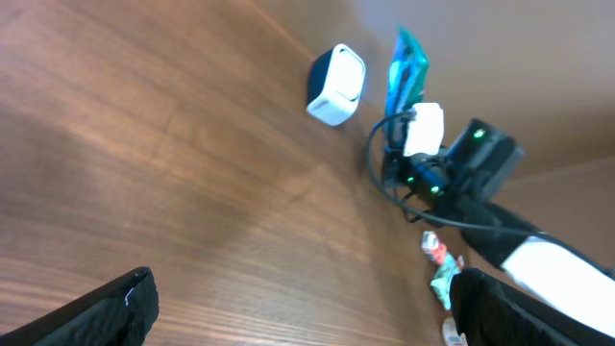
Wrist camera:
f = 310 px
Give me the range from the camera to the spot at x=525, y=37.
The estimated depth of the spot at x=525, y=37 from the camera is 0.566 metres.
Of the spot at x=268, y=78 and the spot at x=573, y=83, which has the smaller depth?
Comparing how far the spot at x=268, y=78 and the spot at x=573, y=83 are from the camera, the nearer is the spot at x=268, y=78.
How far is the spot at x=195, y=254 from where the picture was taken?
The spot at x=195, y=254 has a depth from the camera of 0.360 metres.
Tell me how far into the scene the spot at x=418, y=153 sits, measured from the camera.
Along the camera's viewing axis, the spot at x=418, y=153 is 0.471 metres out.
How distant is the spot at x=195, y=254 from the spot at x=418, y=153?
The real-world distance between the spot at x=418, y=153 and the spot at x=195, y=254 is approximately 0.340 metres.
How far from the camera would you say the spot at x=192, y=186 is?
The spot at x=192, y=186 is at a depth of 0.381 metres.
